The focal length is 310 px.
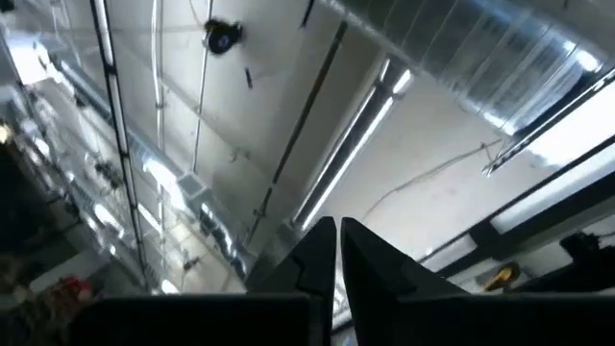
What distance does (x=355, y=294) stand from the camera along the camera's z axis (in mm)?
82

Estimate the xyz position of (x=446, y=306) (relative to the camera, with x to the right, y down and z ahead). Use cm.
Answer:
(1.8, 1.7, 4.0)

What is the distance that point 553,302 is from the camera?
3.4 centimetres

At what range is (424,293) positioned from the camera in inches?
2.25

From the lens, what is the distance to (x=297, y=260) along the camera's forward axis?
0.233ft

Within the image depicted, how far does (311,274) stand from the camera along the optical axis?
2.54 inches

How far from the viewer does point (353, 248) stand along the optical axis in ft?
0.272

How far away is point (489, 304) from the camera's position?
0.113 ft

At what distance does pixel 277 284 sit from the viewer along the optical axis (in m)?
0.062

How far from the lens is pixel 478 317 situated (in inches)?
1.38

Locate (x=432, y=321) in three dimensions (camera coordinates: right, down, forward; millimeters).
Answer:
(17, 20, 43)
